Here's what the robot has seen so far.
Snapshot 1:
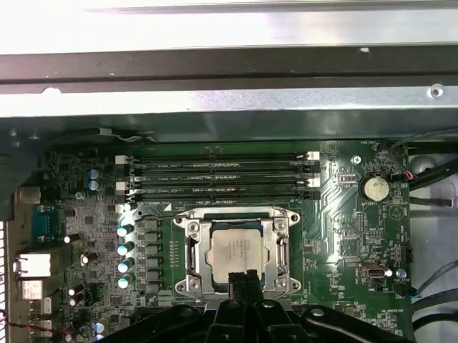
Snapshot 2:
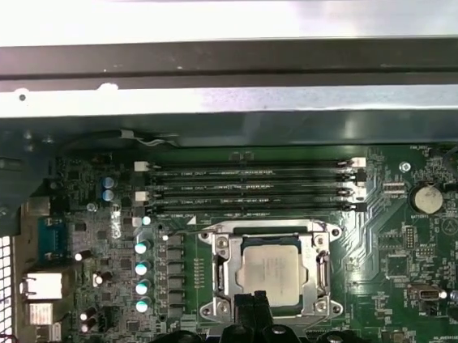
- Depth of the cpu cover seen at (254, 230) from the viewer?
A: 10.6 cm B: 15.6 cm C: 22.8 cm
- C
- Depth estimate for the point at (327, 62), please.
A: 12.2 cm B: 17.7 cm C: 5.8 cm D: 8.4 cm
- D
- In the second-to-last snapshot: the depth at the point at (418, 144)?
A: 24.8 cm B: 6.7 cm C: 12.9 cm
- A
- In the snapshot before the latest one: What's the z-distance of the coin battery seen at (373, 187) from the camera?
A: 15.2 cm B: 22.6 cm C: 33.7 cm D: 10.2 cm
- B
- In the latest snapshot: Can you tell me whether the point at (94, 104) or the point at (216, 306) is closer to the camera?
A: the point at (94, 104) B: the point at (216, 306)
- A
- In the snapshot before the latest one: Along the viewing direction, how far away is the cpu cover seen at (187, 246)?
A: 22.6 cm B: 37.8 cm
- A
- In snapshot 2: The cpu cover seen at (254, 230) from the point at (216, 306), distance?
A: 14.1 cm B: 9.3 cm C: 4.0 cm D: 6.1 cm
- D
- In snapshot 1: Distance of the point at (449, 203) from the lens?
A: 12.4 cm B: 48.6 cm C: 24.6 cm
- C
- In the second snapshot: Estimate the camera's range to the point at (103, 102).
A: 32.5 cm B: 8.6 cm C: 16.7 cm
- B
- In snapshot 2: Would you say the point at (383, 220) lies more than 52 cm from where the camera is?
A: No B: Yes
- A
